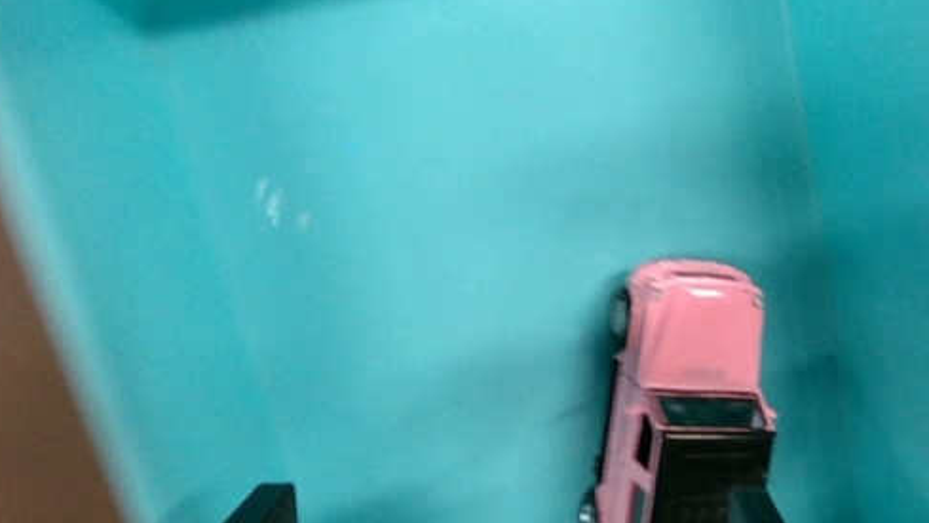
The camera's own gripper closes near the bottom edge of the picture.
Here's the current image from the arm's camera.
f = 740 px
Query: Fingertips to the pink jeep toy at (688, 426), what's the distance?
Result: 6.9 centimetres
